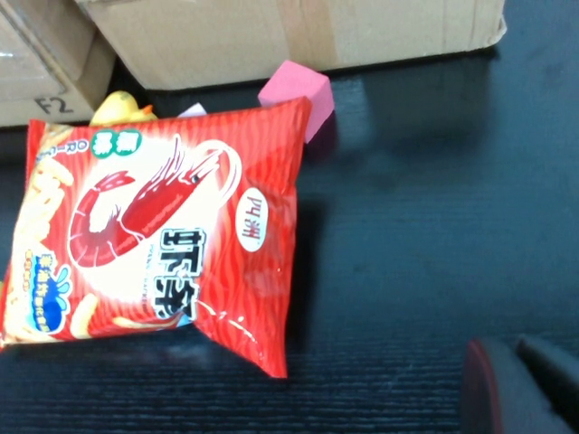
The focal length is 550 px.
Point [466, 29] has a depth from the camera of 38.3 centimeters.
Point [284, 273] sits 31.3 centimeters from the camera.
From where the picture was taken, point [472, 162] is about 36.2 centimeters away.
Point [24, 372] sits 36.6 centimeters from the camera.
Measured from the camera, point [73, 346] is 36.6 centimeters away.
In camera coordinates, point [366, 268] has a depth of 34.5 centimeters.
